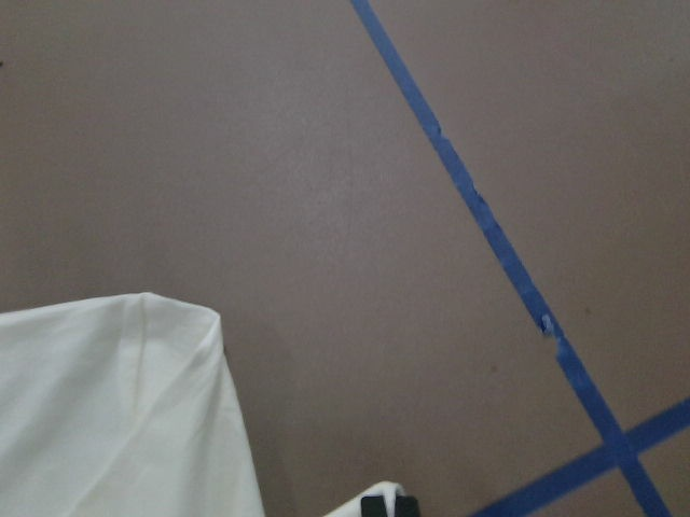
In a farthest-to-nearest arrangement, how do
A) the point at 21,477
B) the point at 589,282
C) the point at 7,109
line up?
the point at 7,109
the point at 589,282
the point at 21,477

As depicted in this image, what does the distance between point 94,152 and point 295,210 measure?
0.12 m

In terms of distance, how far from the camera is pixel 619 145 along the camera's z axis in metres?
0.28

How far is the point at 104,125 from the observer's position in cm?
27.9

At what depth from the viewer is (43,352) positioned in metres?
0.23

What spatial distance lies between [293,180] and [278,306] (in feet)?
0.23

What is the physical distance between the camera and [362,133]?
279 millimetres

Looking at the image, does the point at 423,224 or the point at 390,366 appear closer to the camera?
the point at 390,366

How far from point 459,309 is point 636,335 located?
85mm

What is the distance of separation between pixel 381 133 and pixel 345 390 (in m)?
0.14

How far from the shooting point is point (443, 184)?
0.27m

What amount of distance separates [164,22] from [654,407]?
0.34 metres

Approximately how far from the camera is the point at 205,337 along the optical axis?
23.5 centimetres

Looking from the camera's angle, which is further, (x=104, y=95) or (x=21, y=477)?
(x=104, y=95)

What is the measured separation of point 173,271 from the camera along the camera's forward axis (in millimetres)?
247

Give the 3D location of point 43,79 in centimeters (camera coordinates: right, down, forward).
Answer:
(-17.7, -10.4, 29.1)

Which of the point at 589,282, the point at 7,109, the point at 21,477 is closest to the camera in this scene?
the point at 21,477

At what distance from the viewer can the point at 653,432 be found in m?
0.22

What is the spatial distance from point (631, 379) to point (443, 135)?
0.508 feet

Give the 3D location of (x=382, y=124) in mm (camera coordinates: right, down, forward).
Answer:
(20, -75, 281)

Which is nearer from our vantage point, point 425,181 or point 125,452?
point 125,452

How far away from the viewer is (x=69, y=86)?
289mm

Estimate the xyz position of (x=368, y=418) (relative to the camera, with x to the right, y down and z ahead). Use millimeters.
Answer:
(10, 73, 223)
